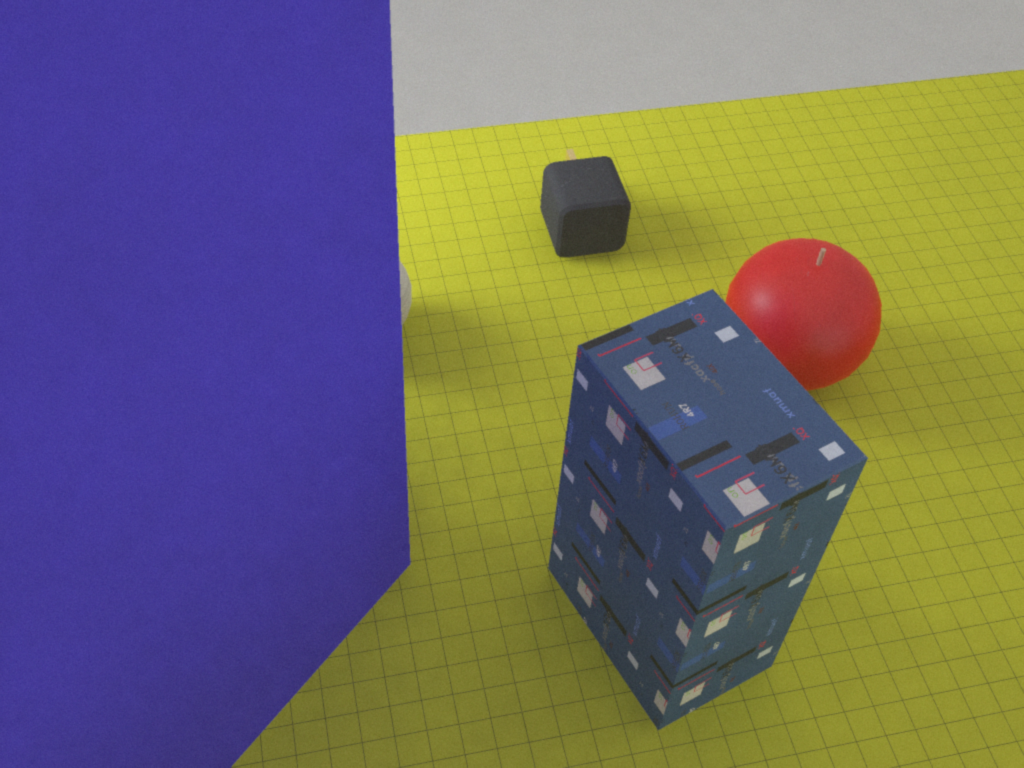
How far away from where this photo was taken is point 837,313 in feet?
1.992

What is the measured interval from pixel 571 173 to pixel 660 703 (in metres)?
0.317

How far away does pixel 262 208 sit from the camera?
13.43 inches

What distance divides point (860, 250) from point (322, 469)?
411 millimetres

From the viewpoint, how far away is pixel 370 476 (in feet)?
1.618

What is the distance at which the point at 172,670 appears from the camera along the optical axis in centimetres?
42.9

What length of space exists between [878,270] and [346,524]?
38.4 cm

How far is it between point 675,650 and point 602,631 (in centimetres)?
7.0

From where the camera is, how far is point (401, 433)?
1.636ft

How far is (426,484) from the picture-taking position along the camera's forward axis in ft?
2.007

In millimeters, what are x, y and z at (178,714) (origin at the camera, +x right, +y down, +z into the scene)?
(-123, 122, 450)

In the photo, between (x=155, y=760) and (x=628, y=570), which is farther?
(x=628, y=570)

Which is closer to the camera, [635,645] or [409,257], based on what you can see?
[635,645]

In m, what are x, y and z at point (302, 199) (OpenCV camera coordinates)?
(-0.061, -0.054, 0.356)

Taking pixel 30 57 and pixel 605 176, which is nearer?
pixel 30 57

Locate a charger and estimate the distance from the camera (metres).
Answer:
(584, 206), 0.687 metres

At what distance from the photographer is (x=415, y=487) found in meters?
0.610

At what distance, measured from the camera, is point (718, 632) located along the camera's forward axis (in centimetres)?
48.2
